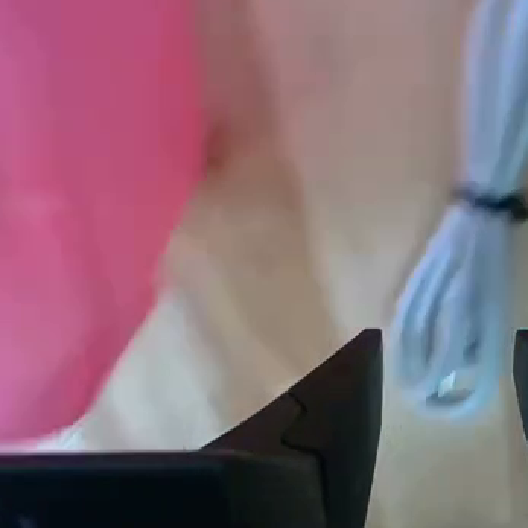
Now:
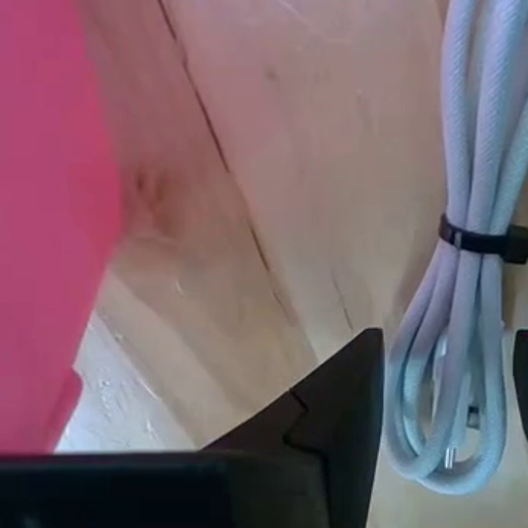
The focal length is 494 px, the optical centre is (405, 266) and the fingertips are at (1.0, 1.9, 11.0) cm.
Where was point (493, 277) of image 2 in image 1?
[500, 234]
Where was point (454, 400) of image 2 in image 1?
[451, 336]
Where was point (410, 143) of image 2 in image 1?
[433, 116]
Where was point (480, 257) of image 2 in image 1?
[491, 212]
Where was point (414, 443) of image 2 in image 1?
[414, 372]
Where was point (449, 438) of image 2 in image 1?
[448, 366]
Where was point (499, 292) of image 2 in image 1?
[504, 248]
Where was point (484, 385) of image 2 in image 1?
[483, 328]
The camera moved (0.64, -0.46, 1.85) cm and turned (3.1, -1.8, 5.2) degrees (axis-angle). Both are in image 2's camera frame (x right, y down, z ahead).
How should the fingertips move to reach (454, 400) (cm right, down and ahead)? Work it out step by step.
Same point in image 1: (451, 336)
Lens distortion: small
Without the rotation = (451, 336) rotated by (-3.1, 1.8, -5.2) degrees = (475, 359)
Shift in y = 359 - 400 = -41 px
Pixels from centre = 359 - 266 = 93 px
Depth = (focal length · move down - pixels from centre · move ahead) / shift = (494 · (-0.46) - 93 · 1.85) / (-41) = (-227.24 - 172.05) / (-41) = -399.29 / (-41) = 9.7 cm
Right of the camera = (x - centre x) · depth / focal length = (454 - 405) · 9.7 / 494 = 1.0 cm
Down from the camera = (y - centre y) · depth / focal length = (400 - 266) · 9.7 / 494 = 2.6 cm
Offset = (right, down, depth) - fingertips = (1.0, 2.6, 9.7) - (1.0, 1.9, 11.0) = (0.0, 0.7, -1.3) cm
Would closing now pinch that exact spot? yes
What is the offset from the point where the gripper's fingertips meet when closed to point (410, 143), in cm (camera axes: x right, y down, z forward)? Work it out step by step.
Same point in image 1: (433, 116)
Lens distortion: small
Without the rotation = (433, 116) rotated by (-3.1, 1.8, -5.2) degrees = (436, 142)
Shift in x = 436 - 410 = 26 px
Pixels from centre = 436 - 405 = 31 px
Depth = (focal length · move right - pixels from centre · move ahead) / shift = (494 · 0.64 - 31 · 1.85) / 26 = (316.16 - 57.35) / 26 = 258.81 / 26 = 10.0 cm
Right of the camera = (x - centre x) · depth / focal length = (410 - 405) · 10.0 / 494 = 0.1 cm
Down from the camera = (y - centre y) · depth / focal length = (143 - 266) · 10.0 / 494 = -2.5 cm
Offset = (right, down, depth) - fingertips = (0.1, -2.5, 10.0) - (1.0, 1.9, 11.0) = (-0.9, -4.4, -1.0) cm
Would closing now pinch that exact spot? no
